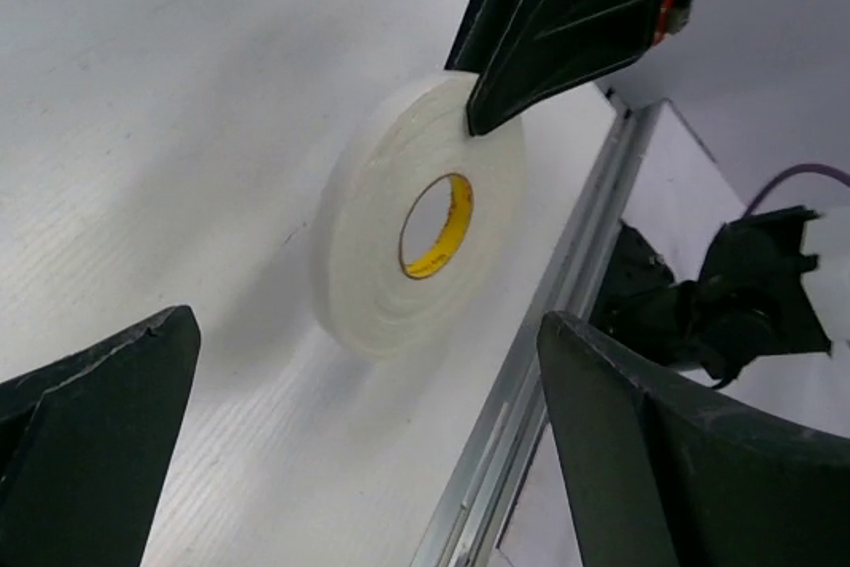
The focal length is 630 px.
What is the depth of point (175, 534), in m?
0.259
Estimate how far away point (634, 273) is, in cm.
50.1
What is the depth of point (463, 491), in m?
0.352
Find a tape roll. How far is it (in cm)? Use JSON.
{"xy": [384, 301], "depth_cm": 21.8}
